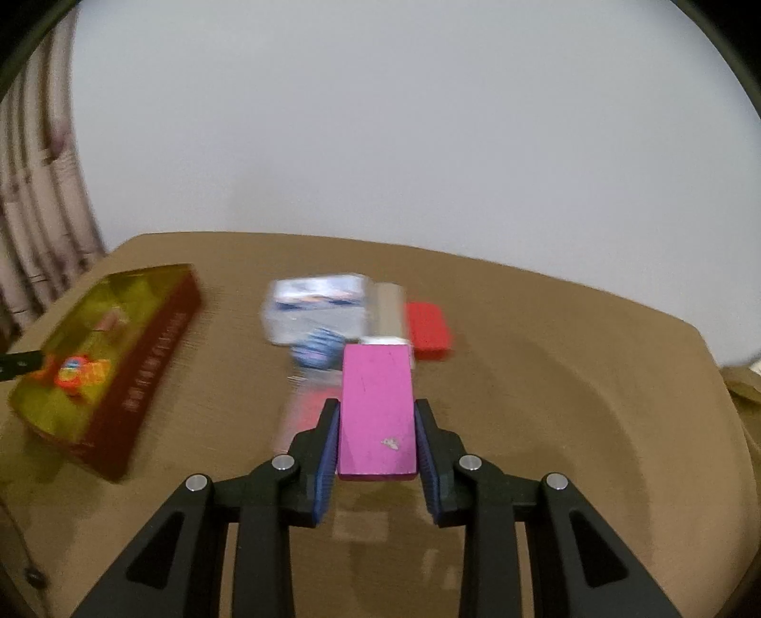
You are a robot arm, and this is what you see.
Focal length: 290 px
Which way the tin seen at (x=157, y=342) moves to reach the red block seen at (x=428, y=331), left or right in the image: right.
In this photo, the way the tin seen at (x=157, y=342) must go, left or right, to reach the pink rectangular block seen at (x=376, y=409) is right.
Relative to the red block seen at (x=428, y=331), the pink rectangular block seen at (x=376, y=409) in camera depth is closer.
Along the camera's depth axis, the tin seen at (x=157, y=342) relative to the pink rectangular block seen at (x=376, y=409) is farther.
